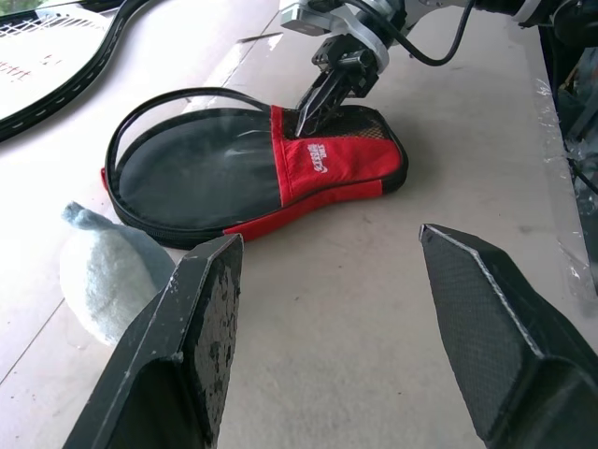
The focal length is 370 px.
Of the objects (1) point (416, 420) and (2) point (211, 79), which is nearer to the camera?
(1) point (416, 420)

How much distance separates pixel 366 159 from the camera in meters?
0.327

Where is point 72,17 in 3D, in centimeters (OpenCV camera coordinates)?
(-33.8, -31.4, 53.2)

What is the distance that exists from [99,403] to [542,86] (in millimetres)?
524

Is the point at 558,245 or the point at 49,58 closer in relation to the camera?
the point at 558,245

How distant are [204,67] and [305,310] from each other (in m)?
0.352

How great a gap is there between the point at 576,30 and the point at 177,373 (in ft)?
1.337

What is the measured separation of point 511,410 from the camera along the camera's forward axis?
6.3 centimetres

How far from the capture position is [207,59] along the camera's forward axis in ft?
1.551

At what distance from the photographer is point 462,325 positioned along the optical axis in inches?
3.08

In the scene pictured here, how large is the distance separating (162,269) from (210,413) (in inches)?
7.24

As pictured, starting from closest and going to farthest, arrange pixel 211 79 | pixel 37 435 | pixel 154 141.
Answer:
1. pixel 37 435
2. pixel 154 141
3. pixel 211 79

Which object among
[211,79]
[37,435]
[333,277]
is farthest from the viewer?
[211,79]

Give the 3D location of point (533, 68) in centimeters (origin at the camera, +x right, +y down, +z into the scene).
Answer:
(28.9, -20.0, 44.9)

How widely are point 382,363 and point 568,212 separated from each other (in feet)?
0.720

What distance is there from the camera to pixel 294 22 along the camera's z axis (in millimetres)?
311

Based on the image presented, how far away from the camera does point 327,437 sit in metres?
0.211

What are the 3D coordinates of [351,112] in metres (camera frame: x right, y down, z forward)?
(0.052, -0.118, 0.371)

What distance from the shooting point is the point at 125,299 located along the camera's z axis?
0.698 ft

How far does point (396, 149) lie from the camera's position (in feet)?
1.102

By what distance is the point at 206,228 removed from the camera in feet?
0.957

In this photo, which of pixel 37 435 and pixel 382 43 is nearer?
pixel 37 435

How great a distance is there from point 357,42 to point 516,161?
0.622 ft
